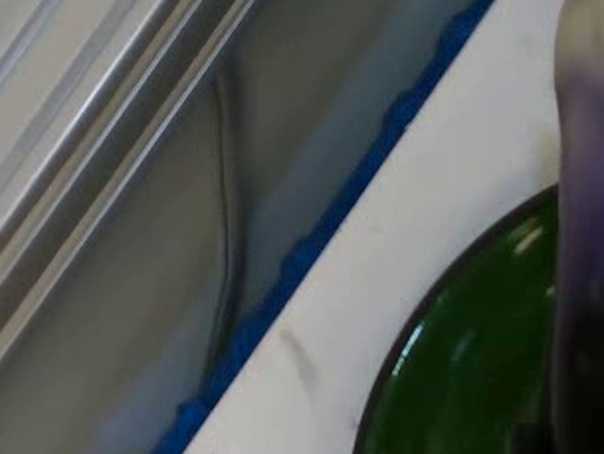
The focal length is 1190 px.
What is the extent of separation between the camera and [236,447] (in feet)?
1.346

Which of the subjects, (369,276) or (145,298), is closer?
(369,276)

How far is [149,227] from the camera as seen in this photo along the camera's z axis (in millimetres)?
571

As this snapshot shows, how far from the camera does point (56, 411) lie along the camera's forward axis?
1.929 ft

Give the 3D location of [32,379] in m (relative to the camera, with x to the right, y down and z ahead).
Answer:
(-0.122, 0.070, 0.561)

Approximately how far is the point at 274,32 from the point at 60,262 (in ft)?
0.494

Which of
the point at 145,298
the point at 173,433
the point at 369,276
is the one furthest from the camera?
the point at 173,433

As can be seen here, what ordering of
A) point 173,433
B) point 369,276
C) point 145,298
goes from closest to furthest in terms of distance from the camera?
point 369,276 → point 145,298 → point 173,433

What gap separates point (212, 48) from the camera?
0.503 meters

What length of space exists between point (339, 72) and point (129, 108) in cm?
16.7

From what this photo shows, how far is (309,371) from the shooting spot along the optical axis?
0.408 m

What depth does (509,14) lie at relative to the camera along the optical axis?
1.372 feet

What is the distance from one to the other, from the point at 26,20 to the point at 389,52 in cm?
21.2

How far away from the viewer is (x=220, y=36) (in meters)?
0.503

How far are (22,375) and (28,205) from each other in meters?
0.102

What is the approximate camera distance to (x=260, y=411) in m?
0.411

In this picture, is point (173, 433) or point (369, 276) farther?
point (173, 433)

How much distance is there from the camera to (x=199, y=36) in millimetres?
493

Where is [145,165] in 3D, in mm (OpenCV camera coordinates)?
(-65, -25, 511)

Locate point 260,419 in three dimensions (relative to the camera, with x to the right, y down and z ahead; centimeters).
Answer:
(-1.4, 6.6, 41.0)

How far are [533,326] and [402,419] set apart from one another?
5.0 cm

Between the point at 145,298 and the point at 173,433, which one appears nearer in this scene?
the point at 145,298

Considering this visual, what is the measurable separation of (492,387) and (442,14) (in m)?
0.337
